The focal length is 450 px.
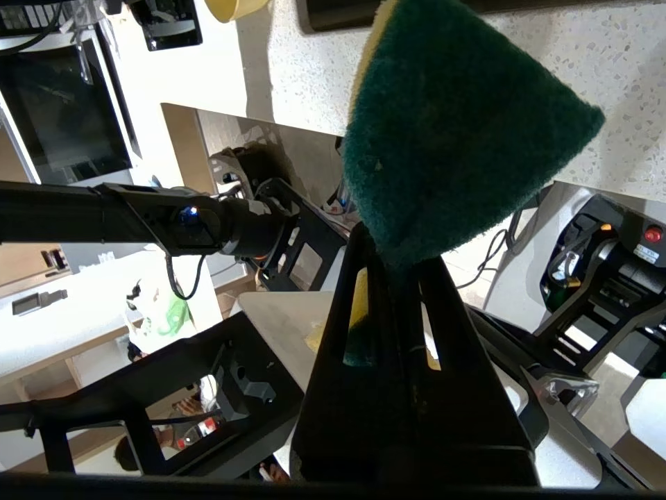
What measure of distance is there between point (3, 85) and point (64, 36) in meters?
0.197

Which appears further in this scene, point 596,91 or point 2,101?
point 2,101

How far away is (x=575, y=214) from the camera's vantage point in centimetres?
94.7

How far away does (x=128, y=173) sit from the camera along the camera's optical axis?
1440 millimetres

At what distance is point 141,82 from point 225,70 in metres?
0.559

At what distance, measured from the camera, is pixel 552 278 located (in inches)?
40.96

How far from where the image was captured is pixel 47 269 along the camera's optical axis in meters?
3.109

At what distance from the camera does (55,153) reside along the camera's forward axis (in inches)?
50.59

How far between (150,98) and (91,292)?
100.97 inches

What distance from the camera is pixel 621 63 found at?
9.04 inches

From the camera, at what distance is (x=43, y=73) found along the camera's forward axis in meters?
1.161

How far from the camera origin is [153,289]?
1657mm

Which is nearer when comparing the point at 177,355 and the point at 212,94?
the point at 177,355

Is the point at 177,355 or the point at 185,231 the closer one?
the point at 177,355

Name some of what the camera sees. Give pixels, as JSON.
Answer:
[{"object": "sponge", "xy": [456, 139]}, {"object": "yellow bowl", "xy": [233, 7]}]

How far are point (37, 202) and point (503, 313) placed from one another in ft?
3.529

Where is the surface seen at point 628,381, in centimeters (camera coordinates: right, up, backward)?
(68.7, -30.6, -101.4)

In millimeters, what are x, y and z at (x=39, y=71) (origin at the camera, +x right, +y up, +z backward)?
(-748, 455, -1154)
